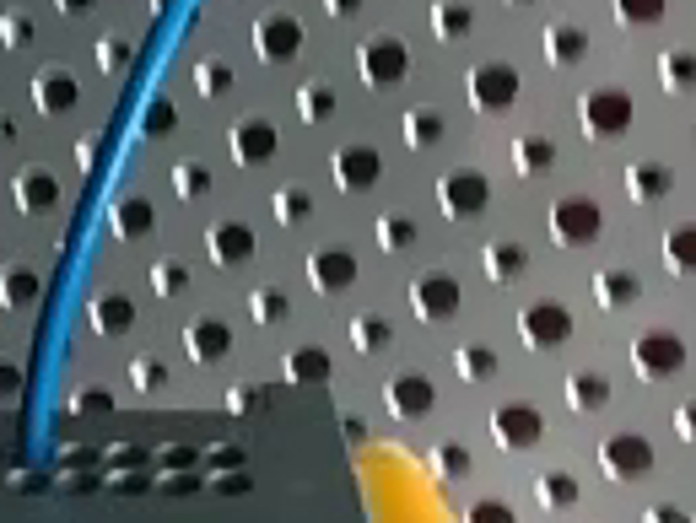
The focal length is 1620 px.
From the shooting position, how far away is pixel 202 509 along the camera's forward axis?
11.4 cm

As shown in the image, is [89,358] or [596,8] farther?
[89,358]

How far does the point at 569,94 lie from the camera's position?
12.00 inches

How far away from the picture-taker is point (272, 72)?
30.8cm

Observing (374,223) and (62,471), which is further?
(374,223)

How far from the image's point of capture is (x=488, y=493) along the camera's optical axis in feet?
1.057

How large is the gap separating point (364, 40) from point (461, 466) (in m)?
0.085

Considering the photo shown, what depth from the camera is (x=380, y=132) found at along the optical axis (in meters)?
0.309

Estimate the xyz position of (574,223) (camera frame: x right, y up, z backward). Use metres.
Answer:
(0.041, 0.007, -0.313)

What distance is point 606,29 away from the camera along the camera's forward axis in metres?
0.302

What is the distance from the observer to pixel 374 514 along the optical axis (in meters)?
0.125

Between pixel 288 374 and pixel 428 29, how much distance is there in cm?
7.2

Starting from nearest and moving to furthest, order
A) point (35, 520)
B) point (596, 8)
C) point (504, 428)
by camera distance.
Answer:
1. point (35, 520)
2. point (596, 8)
3. point (504, 428)

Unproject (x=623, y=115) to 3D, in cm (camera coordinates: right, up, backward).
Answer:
(4.9, 2.6, -30.9)

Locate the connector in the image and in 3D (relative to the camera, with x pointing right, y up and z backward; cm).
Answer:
(83, 504), at (-1.8, -1.7, -11.4)

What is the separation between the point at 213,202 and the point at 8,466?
200mm

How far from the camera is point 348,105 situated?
0.309 meters

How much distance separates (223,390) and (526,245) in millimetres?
64
